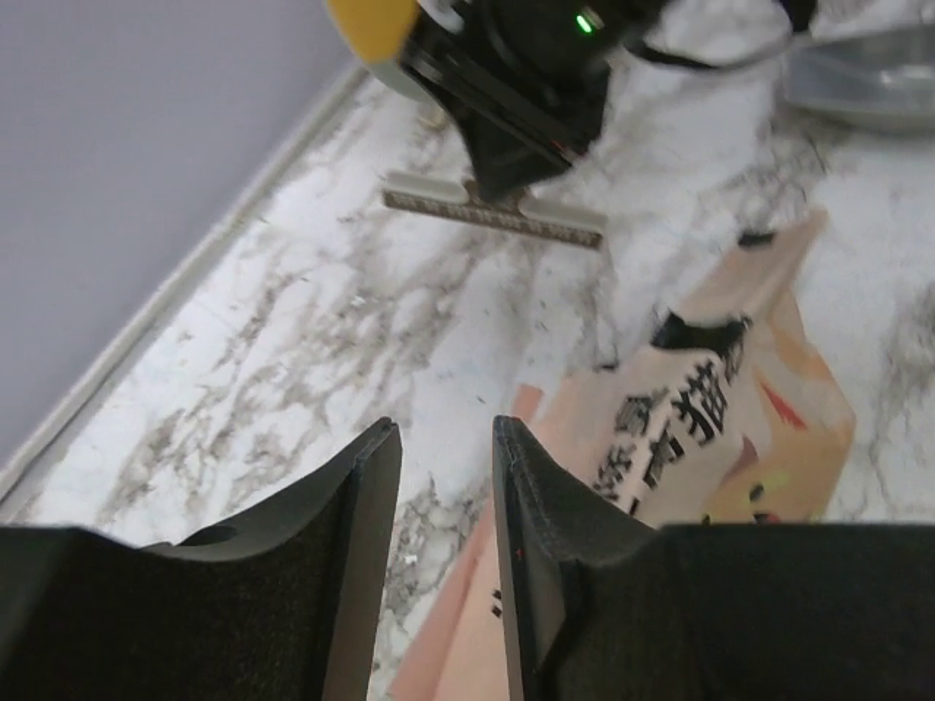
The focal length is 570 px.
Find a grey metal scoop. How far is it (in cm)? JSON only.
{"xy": [871, 81], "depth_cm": 42.3}
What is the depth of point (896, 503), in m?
0.329
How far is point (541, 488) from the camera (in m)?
0.094
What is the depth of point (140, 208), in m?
0.476
